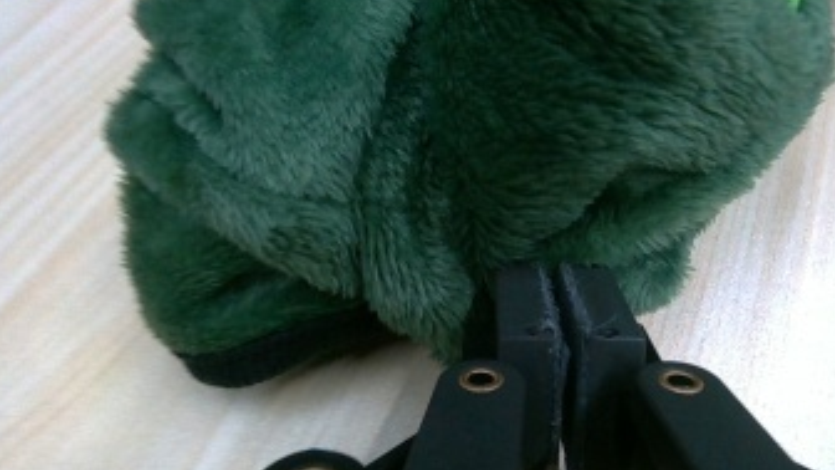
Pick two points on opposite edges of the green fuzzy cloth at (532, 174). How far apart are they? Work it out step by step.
Actual size ≈ 9.9 cm
Endpoints: (125, 174), (759, 174)
Size in the image = 759 − 125 = 634 px
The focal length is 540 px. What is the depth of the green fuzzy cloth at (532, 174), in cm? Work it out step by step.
Depth = focal length × actual size ÷ size in the image = 540 × 9.9 ÷ 634 = 8.4 cm
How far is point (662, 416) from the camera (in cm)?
6.3
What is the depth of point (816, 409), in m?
0.113
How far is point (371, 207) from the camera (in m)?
0.095
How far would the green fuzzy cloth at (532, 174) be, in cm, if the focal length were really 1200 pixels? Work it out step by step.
Depth = focal length × actual size ÷ size in the image = 1200 × 9.9 ÷ 634 = 18.7 cm
